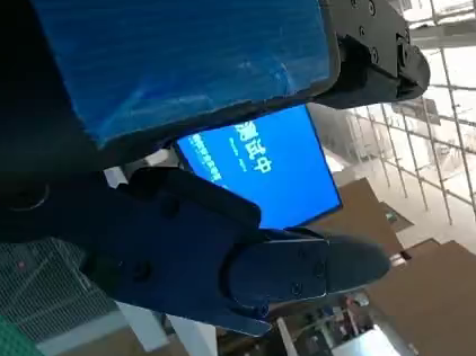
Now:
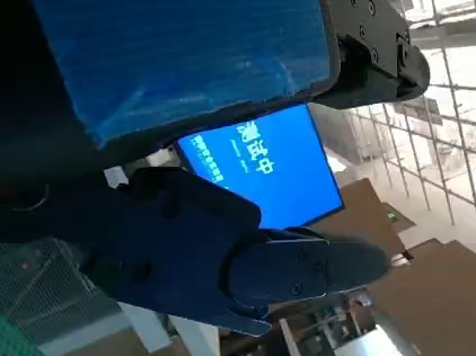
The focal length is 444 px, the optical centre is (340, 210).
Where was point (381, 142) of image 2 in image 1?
[379, 142]
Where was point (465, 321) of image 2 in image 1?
[462, 321]
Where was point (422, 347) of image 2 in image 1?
[420, 347]
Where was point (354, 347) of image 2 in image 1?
[352, 347]
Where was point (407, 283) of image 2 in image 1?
[405, 283]
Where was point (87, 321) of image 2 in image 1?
[84, 320]
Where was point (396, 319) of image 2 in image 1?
[394, 319]
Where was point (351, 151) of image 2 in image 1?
[349, 151]
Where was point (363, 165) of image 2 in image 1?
[361, 164]
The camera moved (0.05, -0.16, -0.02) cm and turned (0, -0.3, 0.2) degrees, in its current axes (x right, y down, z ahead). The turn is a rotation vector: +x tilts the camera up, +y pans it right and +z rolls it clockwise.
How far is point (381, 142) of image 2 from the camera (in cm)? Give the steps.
Same point in image 1: (379, 142)
Lens distortion: small
Without the rotation = (379, 142) rotated by (0, 0.3, -0.2) degrees = (381, 142)
Disparity in x = 381 − 381 = 0 px, too small to triangulate
Depth ≈ 489.9 cm
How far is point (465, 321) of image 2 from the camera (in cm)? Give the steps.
Same point in image 1: (462, 321)
Lens distortion: small
Without the rotation = (462, 321) rotated by (0, 0.3, -0.2) degrees = (465, 321)
Disparity in x = 465 − 465 = 0 px, too small to triangulate
Depth ≈ 268.8 cm
